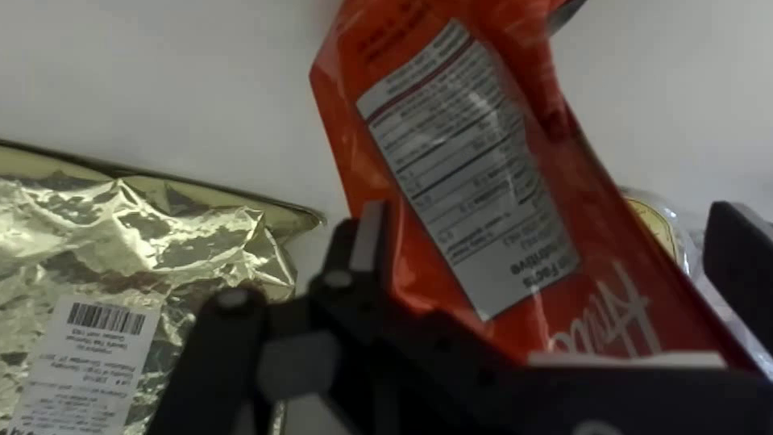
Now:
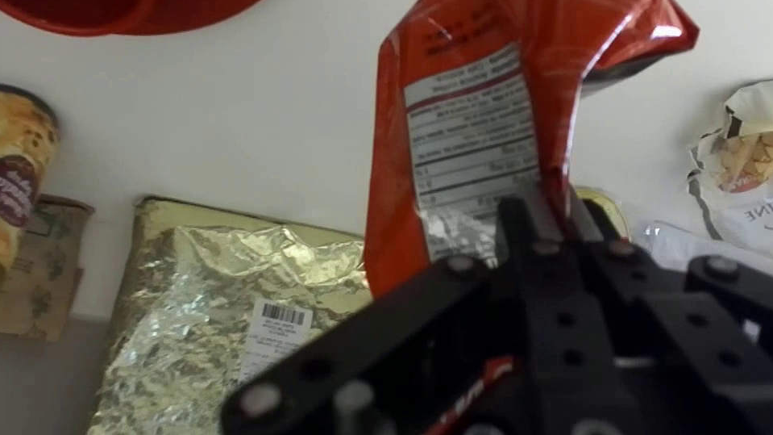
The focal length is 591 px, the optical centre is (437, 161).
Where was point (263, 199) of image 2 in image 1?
[72, 139]
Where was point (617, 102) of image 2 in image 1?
[733, 88]
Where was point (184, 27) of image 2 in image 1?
out of view
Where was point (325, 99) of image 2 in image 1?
[113, 5]
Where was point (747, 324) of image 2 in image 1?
on the gripper
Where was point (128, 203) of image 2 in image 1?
out of view
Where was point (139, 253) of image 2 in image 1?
out of view
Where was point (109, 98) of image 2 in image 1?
out of view
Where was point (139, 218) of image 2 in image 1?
out of view
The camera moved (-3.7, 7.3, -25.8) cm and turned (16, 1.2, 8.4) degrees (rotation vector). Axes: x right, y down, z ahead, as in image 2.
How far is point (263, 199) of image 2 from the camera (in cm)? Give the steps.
Match in image 1: (72, 139)
Lens distortion: small
Corrected for the turn = (72, 139) rotated by (-16, -1.2, -8.4) degrees = (52, 366)
Disparity in x = 52 - 263 = -211 px
Pixels from centre = 52 - 437 = -385 px
Depth = (focal length * move right - pixels from centre * move ahead) / disparity = (591 * (-3.7) - (-385) * (-25.8)) / (-211) = (-2186.7 - 9933) / (-211) = -12119.7 / (-211) = 57.4 cm
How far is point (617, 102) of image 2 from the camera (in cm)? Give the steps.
Match in image 1: (733, 88)
Lens distortion: small
Corrected for the turn = (733, 88) rotated by (-16, -1.2, -8.4) degrees = (715, 212)
Disparity in y = 212 - 102 = 110 px
Pixels from centre = 212 - 161 = 51 px
Depth = (focal length * move down - pixels from centre * move ahead) / disparity = (591 * 7.3 - 51 * (-25.8)) / 110 = (4314.3 - (-1315.8)) / 110 = 5630.1 / 110 = 51.2 cm
